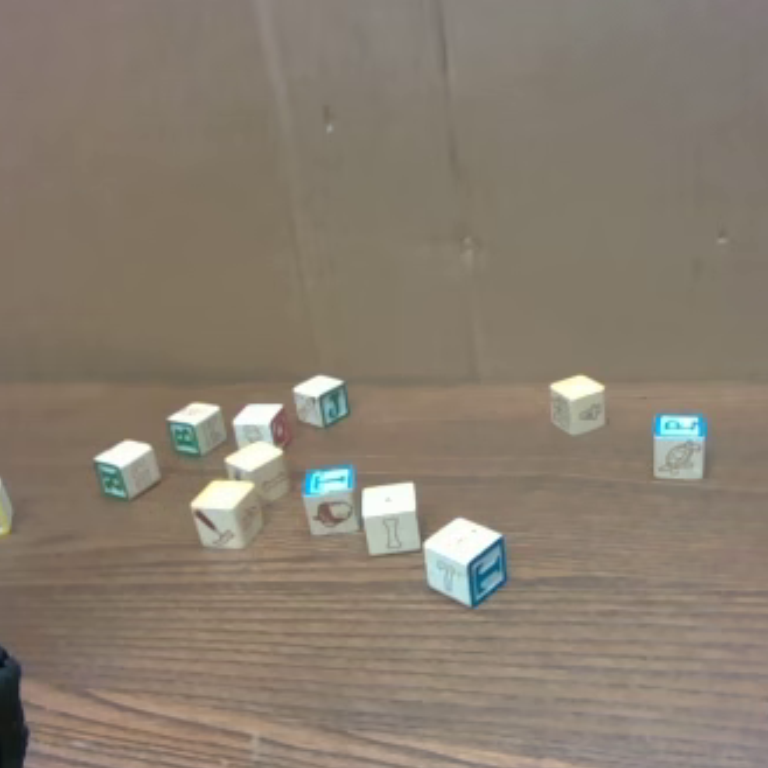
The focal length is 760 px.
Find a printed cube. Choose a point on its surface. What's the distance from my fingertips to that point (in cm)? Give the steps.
Where the fingertips would meet: at (414, 688), depth ≈ 9.5 cm
Printed cube: at (465, 545), depth ≈ 39.0 cm
Forward = object depth - fingertip depth = 39.0 - 9.5 = 29.5 cm
Right of the fingertips ≈ 2.6 cm
Down from the fingertips ≈ 3.5 cm
Total distance = sqrt(forward^2 + right^2 + down^2) = sqrt(29.5^2 + 2.6^2 + 3.5^2) = 29.8 cm
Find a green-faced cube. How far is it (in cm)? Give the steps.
Position in the image: (197, 426)
Edge pixels: (170, 437), (224, 420)
Span in the image = sqrt((224 - 170)^2 + (437 - 420)^2) = 57 px
Physical span ≈ 4.3 cm
Distance from the camera = focal length * physical span / span in the image = 760 * 4.3 / 57 = 57.3 cm
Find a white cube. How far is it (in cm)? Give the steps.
Position in the image: (388, 503)
Edge pixels: (386, 487), (395, 552)
Span in the image = sqrt((395 - 386)^2 + (552 - 487)^2) = 66 px
Physical span ≈ 3.8 cm
Distance from the camera = focal length * physical span / span in the image = 760 * 3.8 / 66 = 43.8 cm
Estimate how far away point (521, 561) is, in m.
0.42
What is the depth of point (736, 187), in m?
0.53
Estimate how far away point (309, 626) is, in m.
0.39
